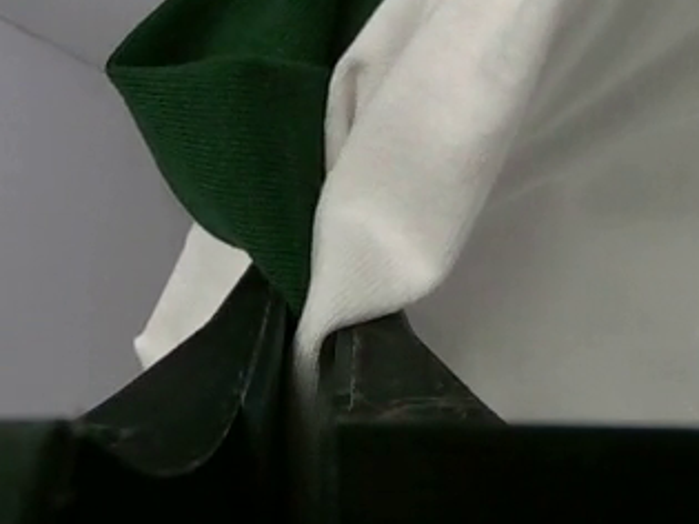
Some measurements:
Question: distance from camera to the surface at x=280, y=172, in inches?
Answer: 5.2

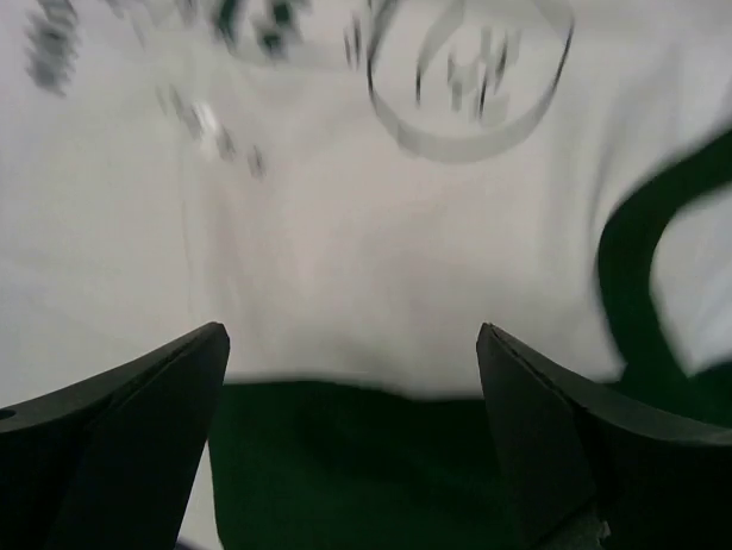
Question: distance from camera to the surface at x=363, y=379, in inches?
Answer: 10.3

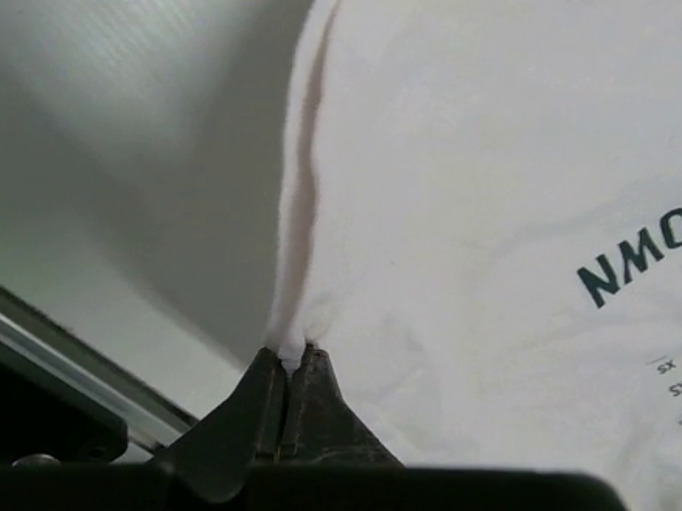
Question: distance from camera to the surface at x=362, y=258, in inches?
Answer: 9.3

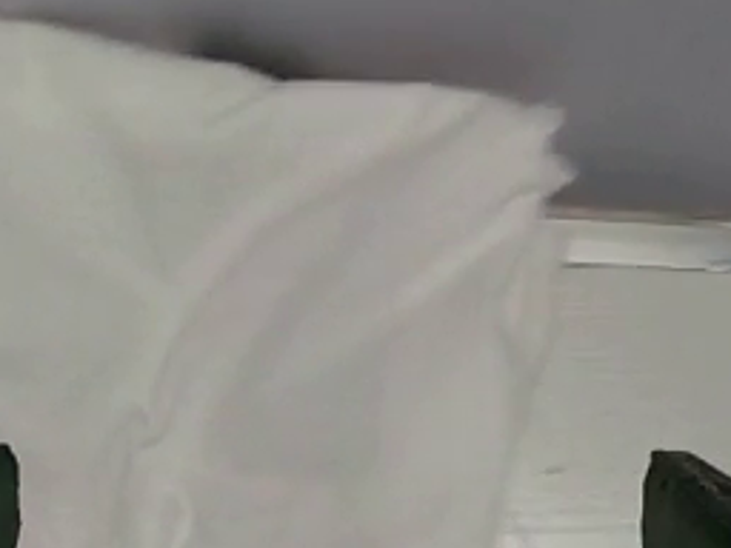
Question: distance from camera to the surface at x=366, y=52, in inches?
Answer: 14.6

